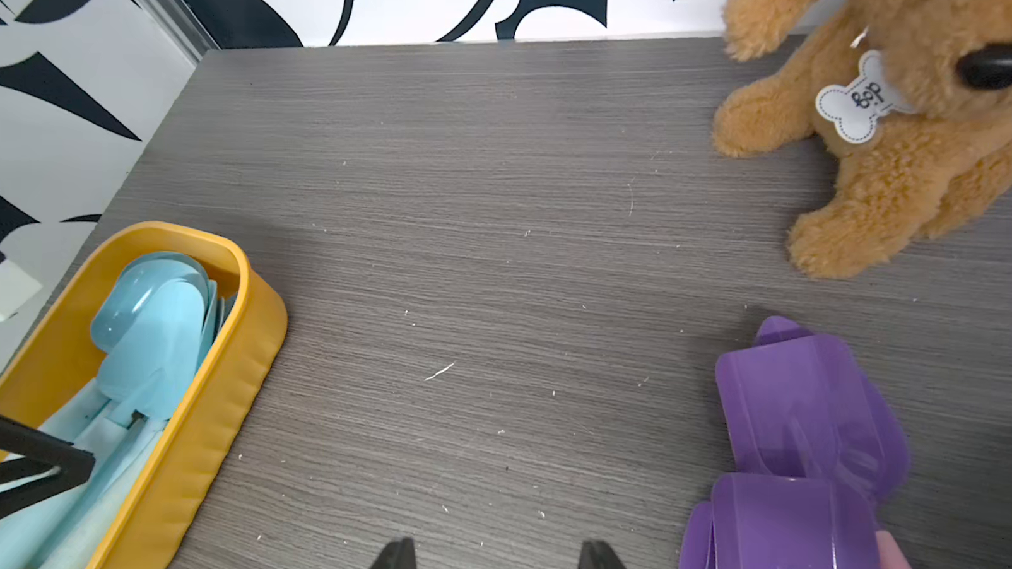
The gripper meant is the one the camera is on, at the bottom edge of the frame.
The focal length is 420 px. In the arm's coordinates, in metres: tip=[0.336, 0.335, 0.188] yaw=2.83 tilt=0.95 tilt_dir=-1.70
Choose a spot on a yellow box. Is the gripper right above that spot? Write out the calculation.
Yellow box: at (57, 361)
Going straight down, the gripper lands at: (577, 555)
Error right in the picture: about -0.379 m
Error up in the picture: about 0.116 m
Picture right, in the arm's axes = (cos(yaw), sin(yaw)) = (cos(2.83), sin(2.83)) = (-0.952, 0.307)
Picture up, in the arm's axes = (-sin(yaw), cos(yaw)) = (-0.307, -0.952)
Move = error right * picture right + error up * picture up = -0.379 * (-0.952, 0.307) + 0.116 * (-0.307, -0.952) = (0.325, -0.227) m
New position = tip + move = (0.336, 0.335) + (0.325, -0.227) = (0.661, 0.108) m
Length of the move = sqrt(0.325^2 + (-0.227)^2) = 0.396 m
Lined up (within 0.02 m)? 0.396 >= 0.02, so no
